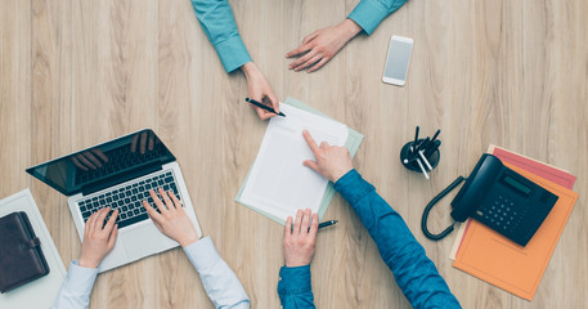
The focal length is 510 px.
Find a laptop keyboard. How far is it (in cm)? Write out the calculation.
Location: (130, 198)
Edge pixels: (82, 215), (175, 183)
Span in pixels = √((175 − 82)² + (215 − 183)²) = 98 px
Physical span ≈ 26.7 cm
Depth = focal length × physical span / span in pixels = 510 × 26.7 / 98 = 138.9 cm
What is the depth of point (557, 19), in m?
1.43
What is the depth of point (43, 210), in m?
1.40
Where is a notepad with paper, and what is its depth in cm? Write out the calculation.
Location: (286, 164)
Edge pixels: (263, 214), (322, 113)
Span in pixels = √((322 − 263)² + (214 − 113)²) = 117 px
Physical span ≈ 32.0 cm
Depth = focal length × physical span / span in pixels = 510 × 32.0 / 117 = 139.5 cm
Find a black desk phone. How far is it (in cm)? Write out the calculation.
Location: (497, 201)
Edge pixels: (431, 200), (553, 204)
Span in pixels = √((553 − 431)² + (204 − 200)²) = 122 px
Physical span ≈ 32.6 cm
Depth = focal length × physical span / span in pixels = 510 × 32.6 / 122 = 136.3 cm
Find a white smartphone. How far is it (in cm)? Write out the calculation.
Location: (398, 61)
Edge pixels: (393, 84), (403, 36)
Span in pixels = √((403 − 393)² + (84 − 36)²) = 49 px
Physical span ≈ 13.4 cm
Depth = focal length × physical span / span in pixels = 510 × 13.4 / 49 = 139.5 cm
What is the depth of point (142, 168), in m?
1.36
